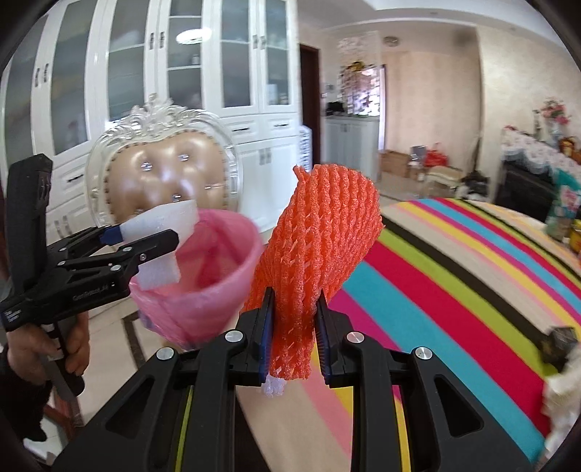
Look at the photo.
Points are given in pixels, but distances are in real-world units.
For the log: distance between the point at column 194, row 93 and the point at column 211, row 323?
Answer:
54.9 inches
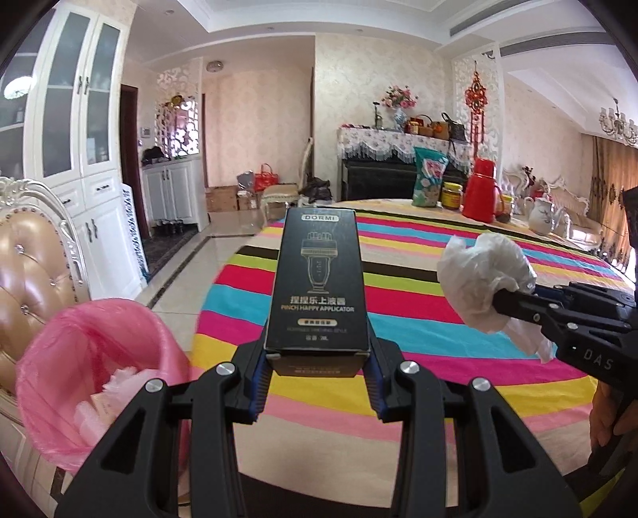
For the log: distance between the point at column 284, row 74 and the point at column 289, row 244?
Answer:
167.7 inches
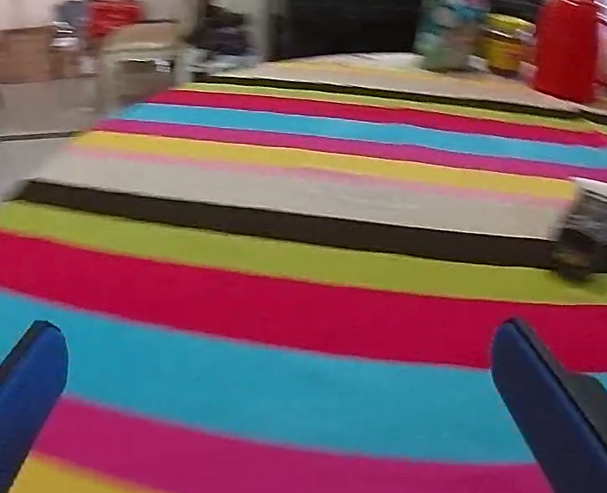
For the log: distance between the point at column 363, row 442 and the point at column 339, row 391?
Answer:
1.4 inches
